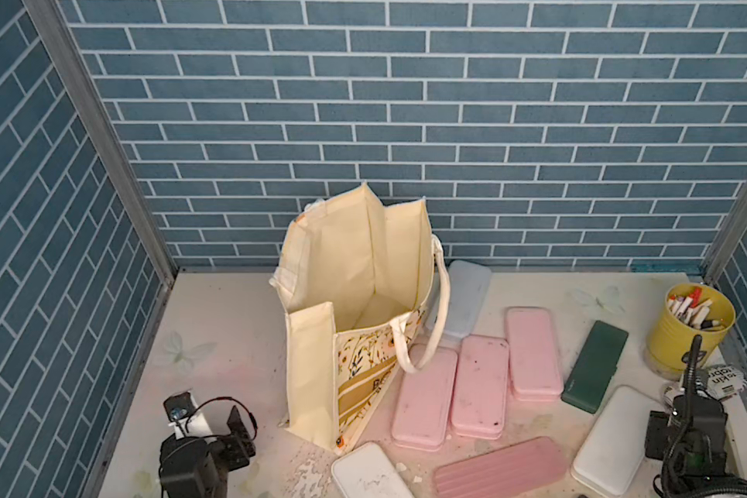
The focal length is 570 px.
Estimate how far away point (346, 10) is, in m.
0.858
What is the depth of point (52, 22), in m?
0.846
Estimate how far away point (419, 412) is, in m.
0.978
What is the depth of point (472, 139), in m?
1.025
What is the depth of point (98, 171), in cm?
101.9
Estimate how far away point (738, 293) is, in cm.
119.2
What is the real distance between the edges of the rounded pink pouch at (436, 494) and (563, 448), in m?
0.229
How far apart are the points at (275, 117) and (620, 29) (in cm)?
57.9
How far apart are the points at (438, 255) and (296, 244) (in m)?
0.223
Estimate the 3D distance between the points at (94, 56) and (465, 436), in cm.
86.5
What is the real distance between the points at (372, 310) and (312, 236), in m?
0.268
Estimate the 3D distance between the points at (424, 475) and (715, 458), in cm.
43.4
